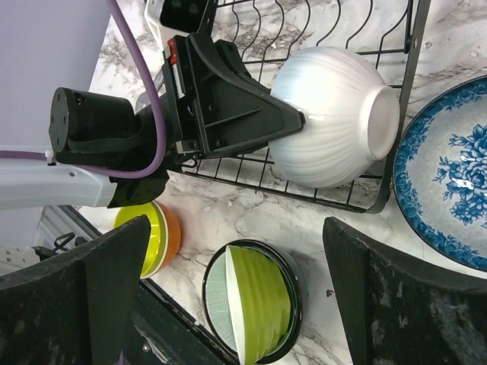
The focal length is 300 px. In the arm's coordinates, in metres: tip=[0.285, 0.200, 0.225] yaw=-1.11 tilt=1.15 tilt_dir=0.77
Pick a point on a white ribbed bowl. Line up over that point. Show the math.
White ribbed bowl: pixel (348, 106)
Going straight down, the gripper lands at: (351, 230)
Offset right in the picture ≈ 0.042 m
Offset up in the picture ≈ 0.080 m
Picture right, in the arm's axes = (cos(yaw), sin(yaw)) = (cos(-1.11), sin(-1.11)) = (0.445, -0.896)
Picture up, in the arm's axes = (-sin(yaw), cos(yaw)) = (0.896, 0.445)
Move = offset right × picture right + offset up × picture up = 0.042 × (0.445, -0.896) + 0.080 × (0.896, 0.445) = (0.090, -0.002) m
New position = tip + move = (0.285, 0.200) + (0.090, -0.002) = (0.375, 0.198) m
Length of the move = √(0.090² + (-0.002)²) = 0.090 m
Lined up before the move (within 0.02 m)? 0.090 ≥ 0.02, so no
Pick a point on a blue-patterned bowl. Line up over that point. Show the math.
Blue-patterned bowl: pixel (440, 165)
Going straight down, the gripper lands at: (351, 230)
Offset right in the picture ≈ 0.089 m
Offset up in the picture ≈ 0.046 m
Picture right, in the arm's axes = (cos(yaw), sin(yaw)) = (cos(-1.11), sin(-1.11)) = (0.445, -0.896)
Picture up, in the arm's axes = (-sin(yaw), cos(yaw)) = (0.896, 0.445)
Move = offset right × picture right + offset up × picture up = 0.089 × (0.445, -0.896) + 0.046 × (0.896, 0.445) = (0.081, -0.059) m
New position = tip + move = (0.285, 0.200) + (0.081, -0.059) = (0.366, 0.141) m
Length of the move = √(0.081² + (-0.059)²) = 0.100 m
Lined up before the move (within 0.02 m)? 0.100 ≥ 0.02, so no
